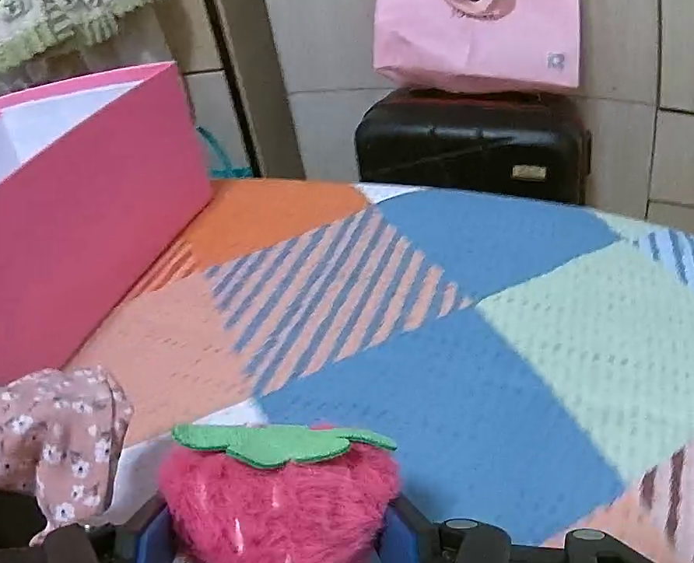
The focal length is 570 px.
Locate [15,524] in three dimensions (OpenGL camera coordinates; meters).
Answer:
(-0.092, -0.066, -0.132)

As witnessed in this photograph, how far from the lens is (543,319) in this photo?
277 mm

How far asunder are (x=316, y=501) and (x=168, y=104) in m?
0.314

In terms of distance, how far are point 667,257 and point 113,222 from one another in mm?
329

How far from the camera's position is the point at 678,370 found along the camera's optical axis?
24.0 cm

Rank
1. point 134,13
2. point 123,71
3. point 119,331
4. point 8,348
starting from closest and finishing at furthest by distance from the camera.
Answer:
1. point 8,348
2. point 119,331
3. point 123,71
4. point 134,13

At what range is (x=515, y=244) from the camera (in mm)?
332

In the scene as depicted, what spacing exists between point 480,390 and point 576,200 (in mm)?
673

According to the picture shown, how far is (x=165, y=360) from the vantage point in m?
0.286

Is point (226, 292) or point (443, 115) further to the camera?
point (443, 115)

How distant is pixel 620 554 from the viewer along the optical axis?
80 millimetres

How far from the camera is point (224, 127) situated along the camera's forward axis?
1.335m

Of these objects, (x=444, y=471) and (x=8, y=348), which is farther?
(x=8, y=348)

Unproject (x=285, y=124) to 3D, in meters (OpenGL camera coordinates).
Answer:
(-0.127, 0.351, -1.251)

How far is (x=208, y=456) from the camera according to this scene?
12.9cm

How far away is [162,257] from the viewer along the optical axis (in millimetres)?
368

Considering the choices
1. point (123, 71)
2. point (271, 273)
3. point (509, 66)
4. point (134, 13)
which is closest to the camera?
point (271, 273)

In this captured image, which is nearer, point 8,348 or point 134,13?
point 8,348

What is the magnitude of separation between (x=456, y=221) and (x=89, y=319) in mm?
228

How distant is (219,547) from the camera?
0.110m

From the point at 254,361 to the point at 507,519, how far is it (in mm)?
143

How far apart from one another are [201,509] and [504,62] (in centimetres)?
82.4

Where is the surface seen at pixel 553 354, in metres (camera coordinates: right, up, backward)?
(0.097, -0.031, -0.257)
